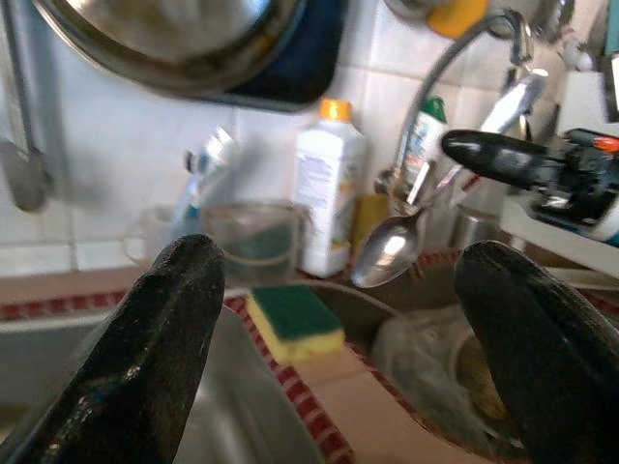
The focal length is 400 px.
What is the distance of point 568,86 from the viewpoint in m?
0.59

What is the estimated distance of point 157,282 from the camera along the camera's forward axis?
76mm

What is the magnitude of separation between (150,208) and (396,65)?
0.41 meters

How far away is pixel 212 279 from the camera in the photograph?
0.303 ft

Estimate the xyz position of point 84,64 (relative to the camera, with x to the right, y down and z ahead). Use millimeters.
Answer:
(-237, -174, 402)

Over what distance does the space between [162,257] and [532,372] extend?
8.0 cm

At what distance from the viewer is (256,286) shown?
43.6 cm

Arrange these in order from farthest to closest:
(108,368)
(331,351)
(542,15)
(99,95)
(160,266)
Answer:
(542,15) → (99,95) → (331,351) → (160,266) → (108,368)

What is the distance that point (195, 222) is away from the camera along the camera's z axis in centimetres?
44.8

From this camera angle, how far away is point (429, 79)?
0.55 m

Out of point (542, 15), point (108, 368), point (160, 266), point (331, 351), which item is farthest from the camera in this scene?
point (542, 15)

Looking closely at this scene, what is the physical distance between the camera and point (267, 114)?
20.28 inches

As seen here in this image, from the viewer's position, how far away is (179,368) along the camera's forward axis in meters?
0.07

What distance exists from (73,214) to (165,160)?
0.12 meters

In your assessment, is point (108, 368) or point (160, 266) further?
point (160, 266)

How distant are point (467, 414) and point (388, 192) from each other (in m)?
0.33

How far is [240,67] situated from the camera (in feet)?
1.38

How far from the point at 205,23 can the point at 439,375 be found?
1.662ft

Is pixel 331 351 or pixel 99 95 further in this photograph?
pixel 99 95

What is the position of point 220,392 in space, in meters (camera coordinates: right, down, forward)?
(-0.109, 0.194, 0.462)

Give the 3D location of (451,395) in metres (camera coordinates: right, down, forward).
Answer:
(0.184, 0.217, 0.505)

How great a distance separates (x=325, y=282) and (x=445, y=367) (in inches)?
8.38

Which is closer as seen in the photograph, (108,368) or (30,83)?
(108,368)
